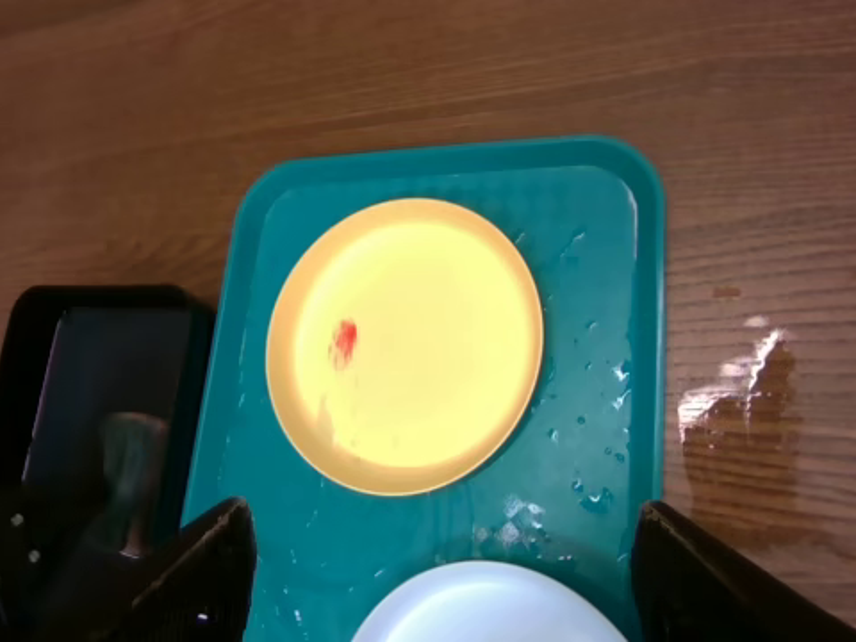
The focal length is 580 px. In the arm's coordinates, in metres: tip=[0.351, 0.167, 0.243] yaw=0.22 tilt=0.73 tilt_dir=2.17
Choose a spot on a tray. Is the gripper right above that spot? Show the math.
Tray: pixel (539, 514)
Where the gripper would land: (583, 480)
Gap right in the image ≈ -0.025 m
Gap up in the image ≈ -0.018 m
Image right, in the arm's axes = (cos(yaw), sin(yaw)) = (cos(0.22), sin(0.22)) = (0.976, 0.218)
Image up, in the arm's axes = (-sin(yaw), cos(yaw)) = (-0.218, 0.976)
Move = gap right × image right + gap up × image up = -0.025 × (0.976, 0.218) + (-0.018) × (-0.218, 0.976) = (-0.020, -0.023) m
New position = tip + move = (0.351, 0.167) + (-0.020, -0.023) = (0.331, 0.144) m
Length of the move = √((-0.020)² + (-0.023)²) = 0.030 m
Lined up (within 0.02 m)? 0.030 ≥ 0.02, so no
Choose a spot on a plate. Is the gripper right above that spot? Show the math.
Plate: pixel (407, 337)
Where the gripper would land: (583, 480)
Gap right in the image ≈ -0.106 m
Gap up in the image ≈ 0.088 m
Image right, in the arm's axes = (cos(yaw), sin(yaw)) = (cos(0.22), sin(0.22)) = (0.976, 0.218)
Image up, in the arm's axes = (-sin(yaw), cos(yaw)) = (-0.218, 0.976)
Move = gap right × image right + gap up × image up = -0.106 × (0.976, 0.218) + 0.088 × (-0.218, 0.976) = (-0.123, 0.063) m
New position = tip + move = (0.351, 0.167) + (-0.123, 0.063) = (0.228, 0.230) m
Length of the move = √((-0.123)² + 0.063²) = 0.138 m
Lined up (within 0.02 m)? 0.138 ≥ 0.02, so no
